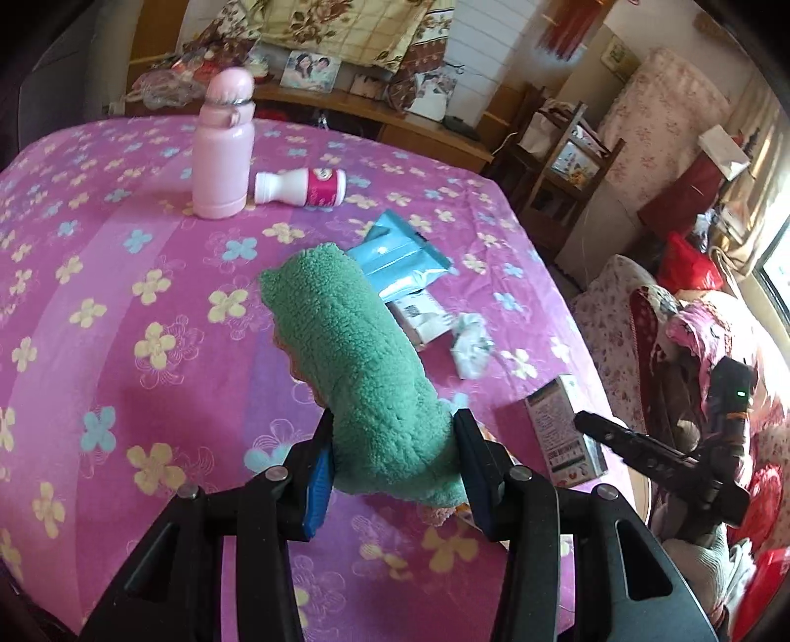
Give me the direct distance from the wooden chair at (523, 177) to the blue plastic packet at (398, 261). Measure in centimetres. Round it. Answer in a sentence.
A string stretched from the wooden chair at (523, 177) to the blue plastic packet at (398, 261) would measure 134 cm.
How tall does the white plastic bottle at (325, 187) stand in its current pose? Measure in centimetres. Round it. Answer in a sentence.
The white plastic bottle at (325, 187) rises 5 cm from the table.
